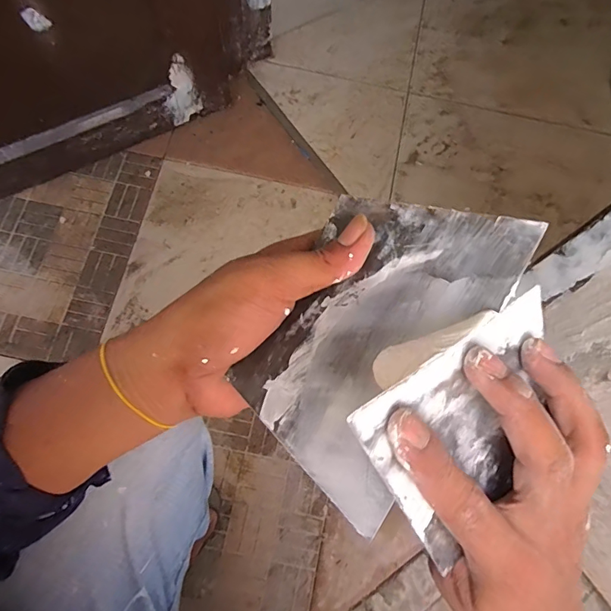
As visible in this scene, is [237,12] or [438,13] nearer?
[237,12]

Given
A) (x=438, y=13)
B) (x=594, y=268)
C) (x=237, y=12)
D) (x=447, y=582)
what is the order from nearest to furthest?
1. (x=447, y=582)
2. (x=594, y=268)
3. (x=237, y=12)
4. (x=438, y=13)

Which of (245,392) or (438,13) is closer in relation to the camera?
(245,392)

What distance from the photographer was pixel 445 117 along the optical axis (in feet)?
2.743

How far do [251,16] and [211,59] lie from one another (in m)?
0.108

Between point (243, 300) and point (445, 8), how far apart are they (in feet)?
3.199

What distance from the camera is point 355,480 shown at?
18.4 centimetres

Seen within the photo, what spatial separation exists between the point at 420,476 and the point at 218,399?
0.108m

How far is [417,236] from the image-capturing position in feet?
0.728

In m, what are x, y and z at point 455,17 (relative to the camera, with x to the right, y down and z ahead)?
(0.300, -0.575, 0.903)

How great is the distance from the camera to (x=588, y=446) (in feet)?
0.627

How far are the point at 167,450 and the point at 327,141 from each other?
63.9cm

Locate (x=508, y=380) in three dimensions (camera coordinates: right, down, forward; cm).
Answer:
(7.9, 2.9, 17.6)

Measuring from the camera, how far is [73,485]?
27.7 centimetres

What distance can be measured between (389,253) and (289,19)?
82.2cm

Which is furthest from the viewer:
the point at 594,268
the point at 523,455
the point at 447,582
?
the point at 594,268

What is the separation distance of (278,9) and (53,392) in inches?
32.64

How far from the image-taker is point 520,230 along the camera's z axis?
0.668ft

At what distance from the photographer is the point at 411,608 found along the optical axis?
0.627 m

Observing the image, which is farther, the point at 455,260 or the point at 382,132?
the point at 382,132

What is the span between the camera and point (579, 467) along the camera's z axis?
0.632 ft

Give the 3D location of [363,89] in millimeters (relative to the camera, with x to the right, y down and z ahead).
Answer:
(109, -406, 847)

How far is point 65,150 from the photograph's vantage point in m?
0.748
